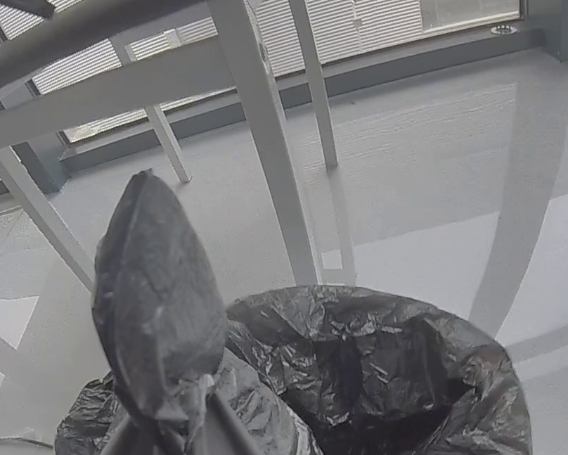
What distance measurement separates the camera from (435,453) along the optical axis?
182 mm

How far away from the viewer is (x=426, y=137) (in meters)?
0.731

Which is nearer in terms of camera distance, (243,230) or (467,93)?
(243,230)

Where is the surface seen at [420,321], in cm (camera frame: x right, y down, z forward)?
(8.2, 5.5, 21.8)

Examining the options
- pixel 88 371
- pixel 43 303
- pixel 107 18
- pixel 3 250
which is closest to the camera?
pixel 107 18

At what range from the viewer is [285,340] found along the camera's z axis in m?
0.237

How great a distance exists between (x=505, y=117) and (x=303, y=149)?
1.433 ft

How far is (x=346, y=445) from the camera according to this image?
9.28 inches

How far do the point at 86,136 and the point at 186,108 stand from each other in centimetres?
34.1

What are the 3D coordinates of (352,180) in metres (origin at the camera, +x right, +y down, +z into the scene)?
(0.129, -0.085, 0.689)

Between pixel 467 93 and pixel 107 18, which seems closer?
pixel 107 18

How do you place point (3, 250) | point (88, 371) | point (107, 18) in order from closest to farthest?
point (107, 18) → point (88, 371) → point (3, 250)

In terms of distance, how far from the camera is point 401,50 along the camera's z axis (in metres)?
0.897

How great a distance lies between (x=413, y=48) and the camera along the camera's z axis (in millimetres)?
888

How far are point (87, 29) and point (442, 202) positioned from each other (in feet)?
1.875

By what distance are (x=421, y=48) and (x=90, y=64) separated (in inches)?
35.21

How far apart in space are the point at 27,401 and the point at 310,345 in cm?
52.7

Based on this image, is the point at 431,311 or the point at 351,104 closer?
the point at 431,311

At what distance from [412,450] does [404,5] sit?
3.251 feet

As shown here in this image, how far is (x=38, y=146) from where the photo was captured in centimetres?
86.0

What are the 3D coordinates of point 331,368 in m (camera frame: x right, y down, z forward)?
(0.033, 0.088, 0.230)

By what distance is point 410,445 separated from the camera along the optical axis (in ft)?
0.687

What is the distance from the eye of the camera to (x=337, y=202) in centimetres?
66.0
